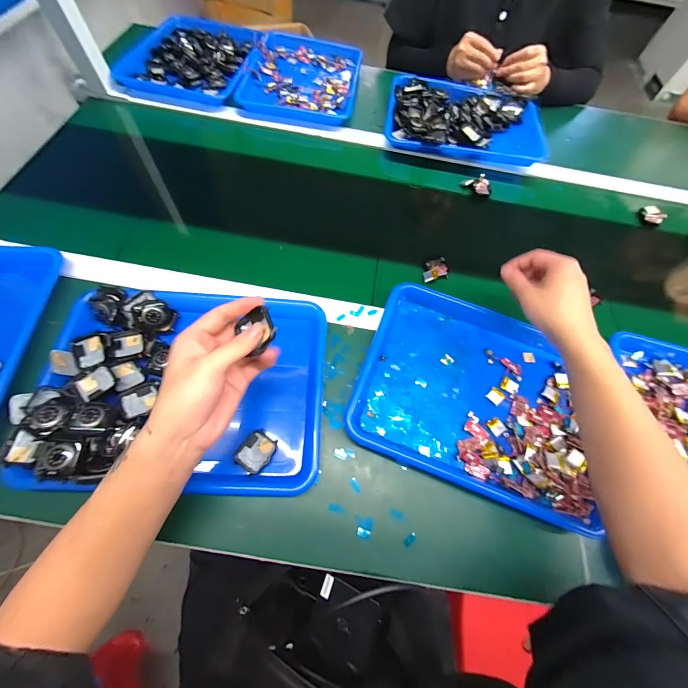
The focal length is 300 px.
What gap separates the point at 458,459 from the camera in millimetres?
383

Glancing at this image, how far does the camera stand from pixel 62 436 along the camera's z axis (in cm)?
32.1

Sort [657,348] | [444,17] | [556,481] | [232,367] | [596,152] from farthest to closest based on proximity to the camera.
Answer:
1. [596,152]
2. [444,17]
3. [657,348]
4. [556,481]
5. [232,367]

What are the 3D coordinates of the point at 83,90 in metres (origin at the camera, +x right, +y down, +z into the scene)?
(-0.534, -0.521, 0.621)

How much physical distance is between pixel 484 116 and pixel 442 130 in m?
0.121

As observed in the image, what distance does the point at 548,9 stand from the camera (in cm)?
66.4

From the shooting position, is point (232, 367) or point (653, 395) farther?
point (653, 395)

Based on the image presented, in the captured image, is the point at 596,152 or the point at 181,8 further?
the point at 181,8

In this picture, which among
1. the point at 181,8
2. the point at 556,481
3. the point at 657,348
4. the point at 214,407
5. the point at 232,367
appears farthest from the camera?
the point at 181,8

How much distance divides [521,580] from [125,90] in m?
1.069

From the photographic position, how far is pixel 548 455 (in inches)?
15.08

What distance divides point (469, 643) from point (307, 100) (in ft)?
3.678

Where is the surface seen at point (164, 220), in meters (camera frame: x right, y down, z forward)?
(-0.505, -0.348, 0.852)

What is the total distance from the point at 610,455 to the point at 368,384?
0.850ft

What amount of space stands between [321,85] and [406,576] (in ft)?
3.020

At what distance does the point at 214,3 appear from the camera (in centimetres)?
134.0

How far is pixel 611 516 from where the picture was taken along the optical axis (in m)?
0.290

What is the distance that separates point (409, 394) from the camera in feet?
1.345

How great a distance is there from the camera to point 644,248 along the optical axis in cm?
109.5

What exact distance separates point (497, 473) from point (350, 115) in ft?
2.356

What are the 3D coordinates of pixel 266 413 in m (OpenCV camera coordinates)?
(-0.109, 0.097, 0.423)

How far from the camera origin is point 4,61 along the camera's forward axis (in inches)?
36.65

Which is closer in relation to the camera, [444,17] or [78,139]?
[78,139]
